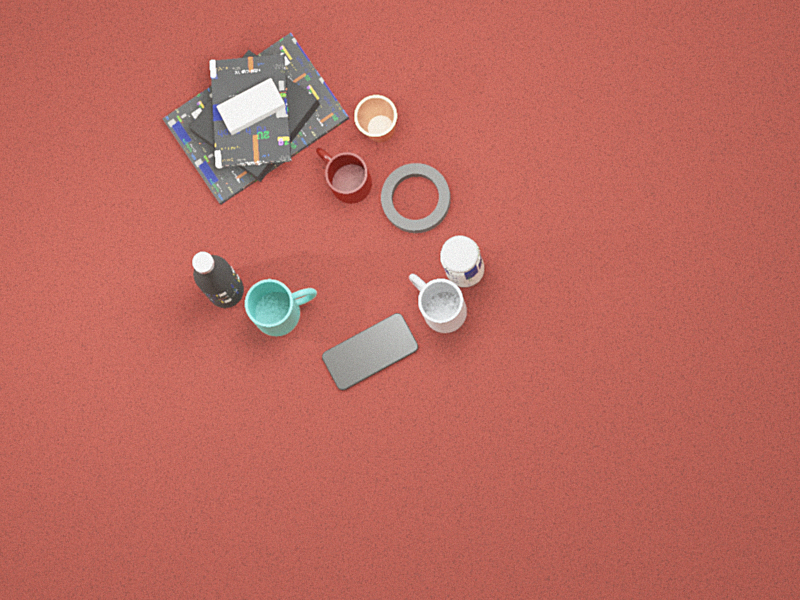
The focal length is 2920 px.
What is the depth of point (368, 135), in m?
4.617
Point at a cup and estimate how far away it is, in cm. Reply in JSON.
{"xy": [376, 118], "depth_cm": 469.4}
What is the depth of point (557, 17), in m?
4.701
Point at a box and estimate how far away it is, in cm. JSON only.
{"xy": [251, 106], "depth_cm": 462.7}
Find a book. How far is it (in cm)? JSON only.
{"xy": [260, 134], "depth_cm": 464.2}
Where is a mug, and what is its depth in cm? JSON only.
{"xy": [347, 176], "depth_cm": 468.1}
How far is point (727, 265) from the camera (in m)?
4.601
